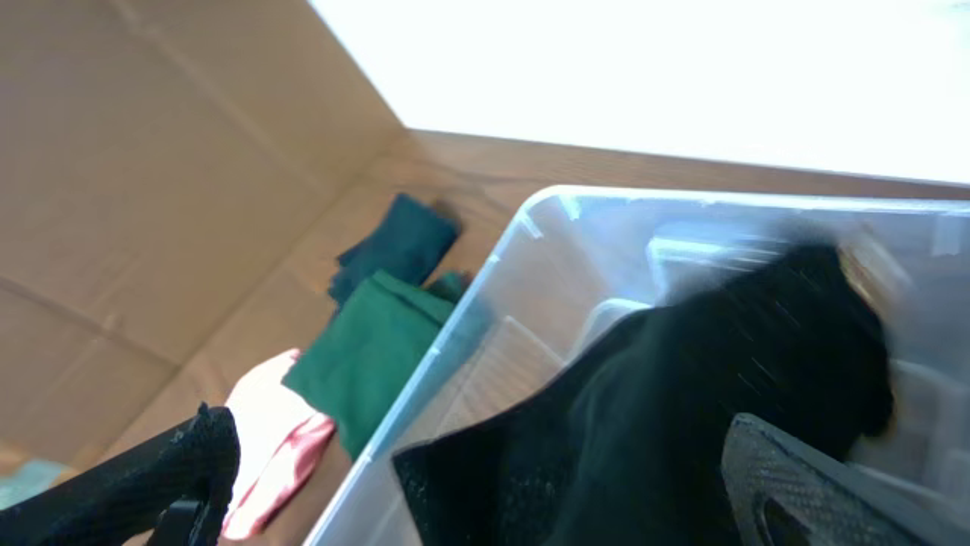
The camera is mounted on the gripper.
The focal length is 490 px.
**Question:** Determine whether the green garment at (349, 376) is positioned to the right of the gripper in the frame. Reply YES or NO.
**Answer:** NO

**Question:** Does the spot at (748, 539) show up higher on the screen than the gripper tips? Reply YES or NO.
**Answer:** NO

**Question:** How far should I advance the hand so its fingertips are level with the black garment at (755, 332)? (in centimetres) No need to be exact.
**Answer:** 15 centimetres

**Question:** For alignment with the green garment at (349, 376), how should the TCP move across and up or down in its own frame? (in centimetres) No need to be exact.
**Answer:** left: 13 centimetres, then down: 22 centimetres

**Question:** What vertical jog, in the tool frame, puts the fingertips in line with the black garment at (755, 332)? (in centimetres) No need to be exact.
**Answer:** down: 6 centimetres

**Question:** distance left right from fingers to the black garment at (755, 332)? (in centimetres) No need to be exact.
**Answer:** right: 14 centimetres

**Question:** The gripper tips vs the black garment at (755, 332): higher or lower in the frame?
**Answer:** lower

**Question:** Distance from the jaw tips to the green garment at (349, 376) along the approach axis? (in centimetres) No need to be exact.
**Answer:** 32 centimetres

